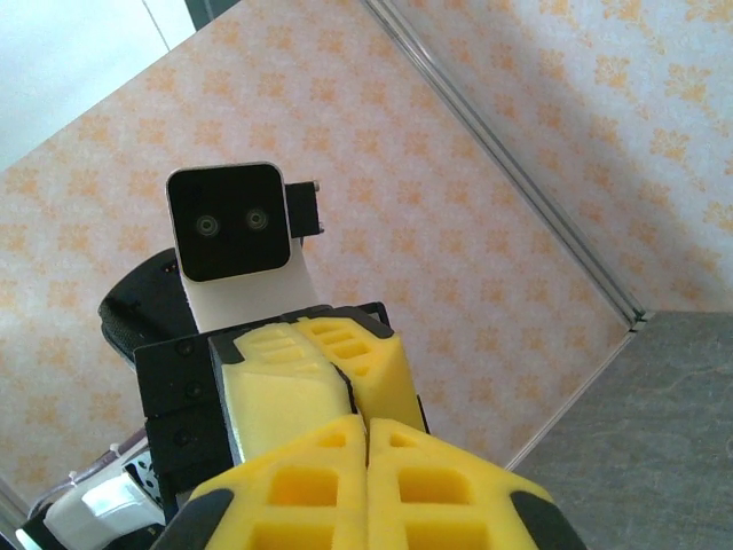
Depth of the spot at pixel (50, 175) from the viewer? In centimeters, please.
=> around 73.7cm
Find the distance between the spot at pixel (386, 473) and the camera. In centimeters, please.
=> around 6.8cm
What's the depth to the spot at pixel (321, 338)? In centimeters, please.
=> around 13.4cm
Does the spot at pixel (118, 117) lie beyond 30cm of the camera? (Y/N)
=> Y
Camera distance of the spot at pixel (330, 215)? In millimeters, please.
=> around 814mm
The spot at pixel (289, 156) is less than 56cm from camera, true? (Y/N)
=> N
